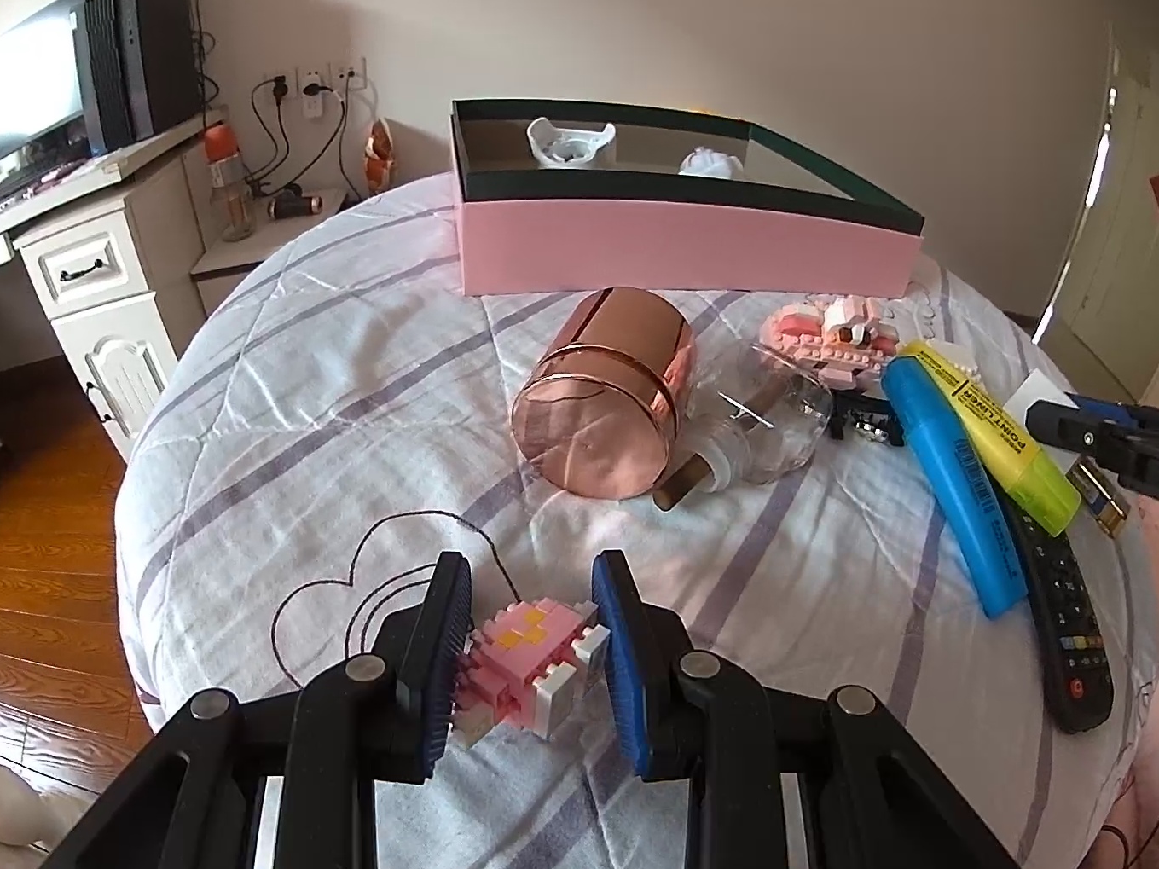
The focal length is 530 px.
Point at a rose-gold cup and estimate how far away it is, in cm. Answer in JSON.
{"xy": [607, 403], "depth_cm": 13.1}
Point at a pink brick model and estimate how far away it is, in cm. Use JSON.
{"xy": [833, 344], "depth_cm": 15.3}
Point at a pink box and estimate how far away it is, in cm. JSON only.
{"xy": [688, 246], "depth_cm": 23.3}
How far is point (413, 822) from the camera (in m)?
0.08
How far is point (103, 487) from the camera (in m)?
1.00
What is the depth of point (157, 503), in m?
0.14
